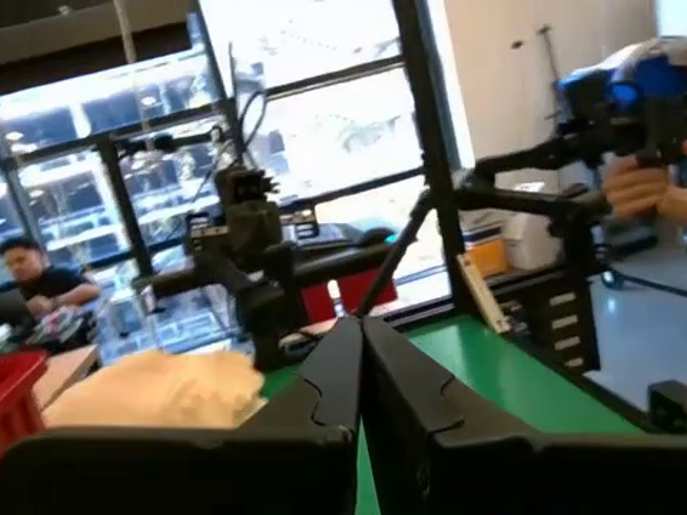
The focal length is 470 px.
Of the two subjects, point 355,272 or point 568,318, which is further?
point 355,272

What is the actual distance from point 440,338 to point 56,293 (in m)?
2.596

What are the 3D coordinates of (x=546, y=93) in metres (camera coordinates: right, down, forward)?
(1.254, -1.022, 2.989)

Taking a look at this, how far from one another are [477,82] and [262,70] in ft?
4.429

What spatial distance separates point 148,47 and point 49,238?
139.1 cm

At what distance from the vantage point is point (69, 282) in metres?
2.611

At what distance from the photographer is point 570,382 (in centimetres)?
58.1

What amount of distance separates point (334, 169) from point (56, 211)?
186.6 centimetres

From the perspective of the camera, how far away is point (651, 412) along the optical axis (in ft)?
1.503

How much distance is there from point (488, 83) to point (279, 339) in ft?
8.672

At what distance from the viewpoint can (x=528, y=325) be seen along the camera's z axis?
854mm

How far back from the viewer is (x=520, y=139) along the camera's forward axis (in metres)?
3.030

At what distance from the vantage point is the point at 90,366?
1082 mm

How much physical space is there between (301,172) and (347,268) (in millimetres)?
2105

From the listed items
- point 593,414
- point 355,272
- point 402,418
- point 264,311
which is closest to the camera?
point 402,418

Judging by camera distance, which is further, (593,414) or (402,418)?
(593,414)

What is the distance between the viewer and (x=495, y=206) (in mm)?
1323

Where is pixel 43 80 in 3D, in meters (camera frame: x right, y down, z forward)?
(-1.864, -1.101, 2.727)

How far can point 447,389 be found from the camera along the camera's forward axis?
72mm

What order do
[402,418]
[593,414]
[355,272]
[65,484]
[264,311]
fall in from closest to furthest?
[65,484]
[402,418]
[593,414]
[264,311]
[355,272]

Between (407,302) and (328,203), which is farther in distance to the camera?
(328,203)

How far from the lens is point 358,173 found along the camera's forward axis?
3.240 metres

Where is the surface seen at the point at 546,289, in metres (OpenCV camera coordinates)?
(0.356, 0.057, 0.847)
